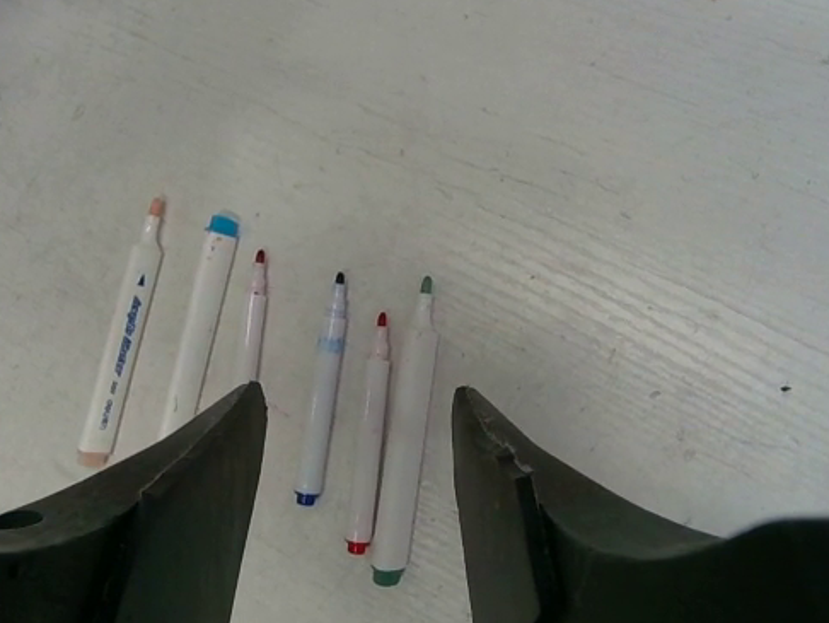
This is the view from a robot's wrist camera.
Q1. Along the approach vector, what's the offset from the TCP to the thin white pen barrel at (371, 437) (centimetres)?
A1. 4.4

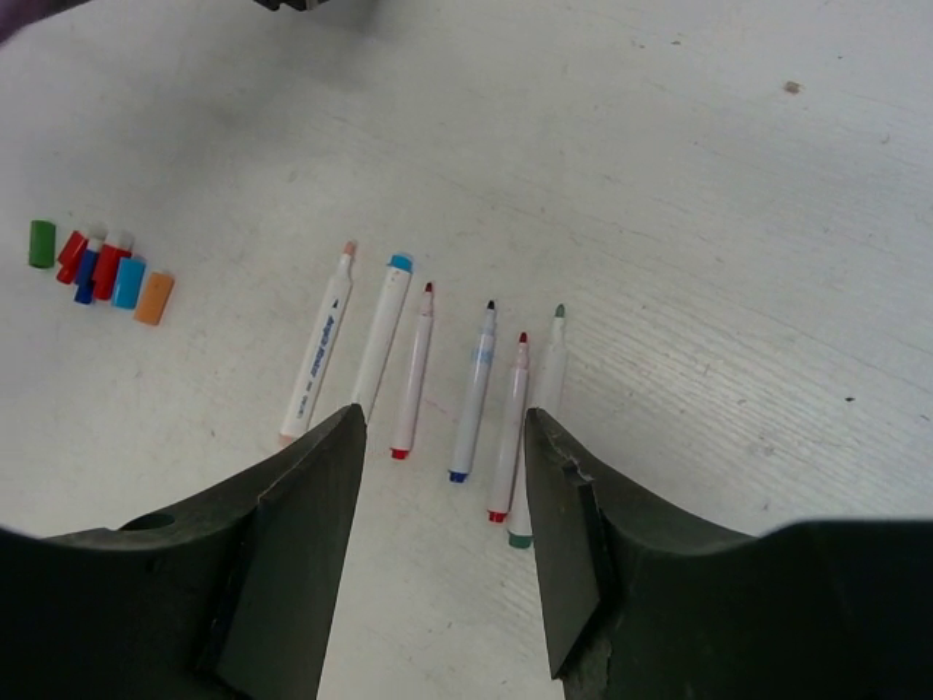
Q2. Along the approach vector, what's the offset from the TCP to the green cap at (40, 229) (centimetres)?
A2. 21.6

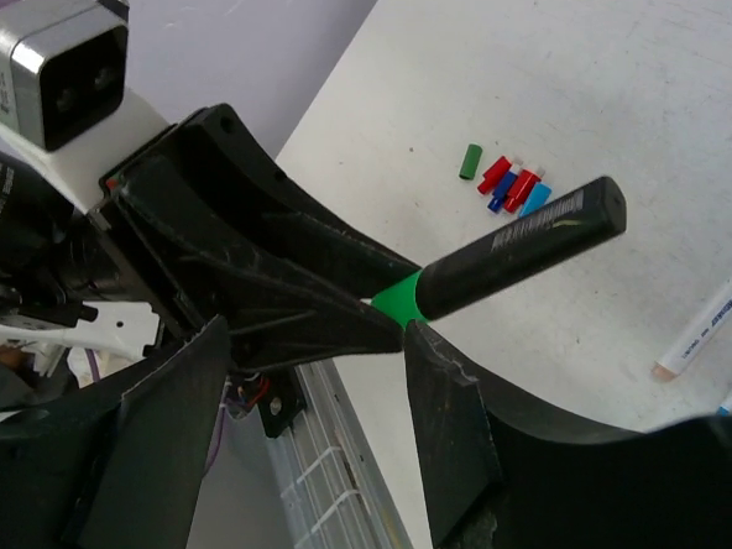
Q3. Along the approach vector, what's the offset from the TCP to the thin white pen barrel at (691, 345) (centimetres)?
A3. 5.7

